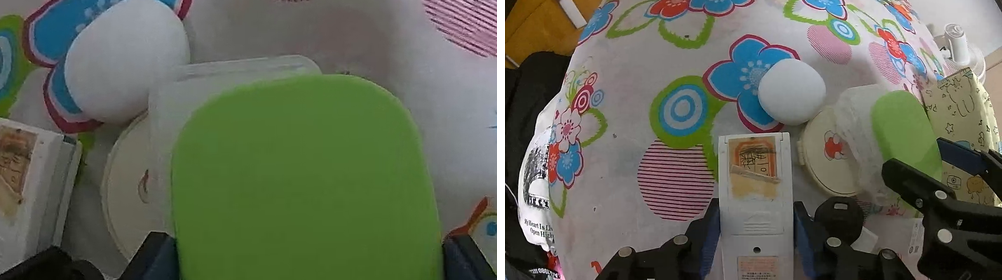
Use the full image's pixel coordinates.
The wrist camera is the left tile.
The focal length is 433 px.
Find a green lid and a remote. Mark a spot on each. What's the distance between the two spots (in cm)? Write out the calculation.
Green lid: pixel (305, 245), depth ~ 11.1 cm
Remote: pixel (23, 188), depth ~ 13.4 cm
Offset in the image plane ~ 10.6 cm
Depth offset = 13.4 - 11.1 = 2.3 cm
Total distance = sqrt(offset in the image plane**2 + depth offset**2) = sqrt(10.6**2 + 2.3**2) = 10.8 cm
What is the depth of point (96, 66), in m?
0.157
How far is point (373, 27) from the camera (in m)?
0.180
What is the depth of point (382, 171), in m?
0.115
